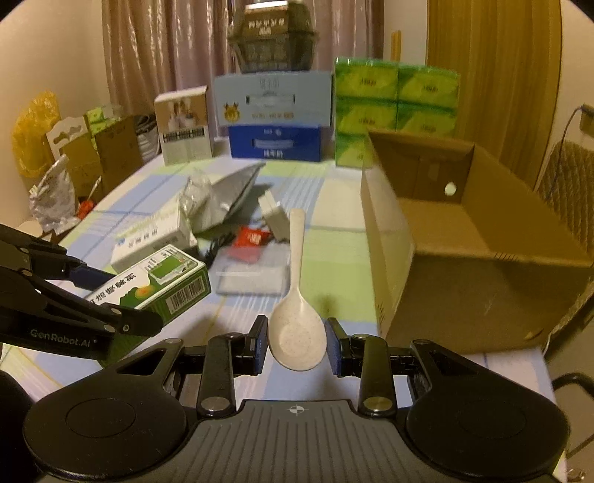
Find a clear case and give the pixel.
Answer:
(256, 271)

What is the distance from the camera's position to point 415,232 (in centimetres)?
40.3

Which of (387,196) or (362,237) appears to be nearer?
(387,196)

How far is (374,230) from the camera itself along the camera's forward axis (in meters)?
0.32

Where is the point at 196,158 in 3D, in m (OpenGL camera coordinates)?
(-0.254, 0.252, -0.653)

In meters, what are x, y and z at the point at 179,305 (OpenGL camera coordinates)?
(-0.090, -0.038, -0.202)

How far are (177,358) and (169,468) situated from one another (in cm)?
4.5

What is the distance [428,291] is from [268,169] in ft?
1.60

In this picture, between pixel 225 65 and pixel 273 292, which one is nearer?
pixel 273 292

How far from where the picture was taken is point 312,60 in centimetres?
51.0

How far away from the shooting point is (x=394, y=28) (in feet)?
2.67

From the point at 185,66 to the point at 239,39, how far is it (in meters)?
1.18

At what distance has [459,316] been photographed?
0.20m

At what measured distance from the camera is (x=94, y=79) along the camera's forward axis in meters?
1.29

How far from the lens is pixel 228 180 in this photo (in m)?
0.45

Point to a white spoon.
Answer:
(295, 297)

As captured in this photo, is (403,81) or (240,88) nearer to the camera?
(403,81)

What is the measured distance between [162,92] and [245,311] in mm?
1693

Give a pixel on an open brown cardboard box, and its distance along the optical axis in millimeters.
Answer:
(464, 260), 165 millimeters

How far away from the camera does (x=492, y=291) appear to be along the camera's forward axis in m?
0.18
